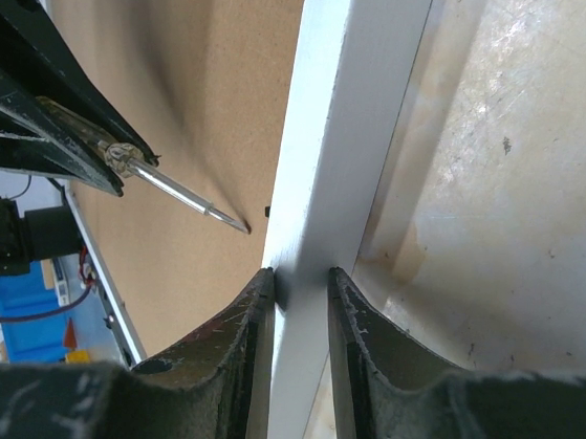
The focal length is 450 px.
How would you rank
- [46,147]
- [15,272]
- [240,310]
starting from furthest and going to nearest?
[15,272] → [46,147] → [240,310]

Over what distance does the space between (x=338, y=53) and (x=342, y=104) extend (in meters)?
0.012

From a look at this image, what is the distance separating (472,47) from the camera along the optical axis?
0.102 metres

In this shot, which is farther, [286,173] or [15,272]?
[15,272]

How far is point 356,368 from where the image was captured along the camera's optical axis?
3.16 inches

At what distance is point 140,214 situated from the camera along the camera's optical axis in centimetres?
35.8

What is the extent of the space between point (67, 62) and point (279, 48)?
9.6 centimetres

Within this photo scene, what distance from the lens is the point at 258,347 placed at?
0.339 feet

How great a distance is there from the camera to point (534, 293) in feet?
0.328

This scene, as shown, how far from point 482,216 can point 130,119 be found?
30.4cm

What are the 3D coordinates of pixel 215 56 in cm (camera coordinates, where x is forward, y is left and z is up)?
(21.2, 3.6, 7.6)

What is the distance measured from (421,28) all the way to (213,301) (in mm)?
188

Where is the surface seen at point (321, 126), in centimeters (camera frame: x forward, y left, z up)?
(11.7, -0.7, 2.4)

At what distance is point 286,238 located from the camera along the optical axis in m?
0.138

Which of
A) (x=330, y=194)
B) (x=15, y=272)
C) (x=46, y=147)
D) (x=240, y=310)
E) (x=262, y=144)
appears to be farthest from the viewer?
(x=15, y=272)

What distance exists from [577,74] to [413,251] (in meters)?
0.062

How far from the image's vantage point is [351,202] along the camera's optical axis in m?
0.132

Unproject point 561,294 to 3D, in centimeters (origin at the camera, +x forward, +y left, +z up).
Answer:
(9.5, -5.8, -1.6)

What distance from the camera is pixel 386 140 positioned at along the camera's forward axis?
12.6cm

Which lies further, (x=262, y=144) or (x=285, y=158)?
(x=262, y=144)

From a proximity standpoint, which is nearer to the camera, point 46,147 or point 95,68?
point 46,147

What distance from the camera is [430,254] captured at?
124 mm

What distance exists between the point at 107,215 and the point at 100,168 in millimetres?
282
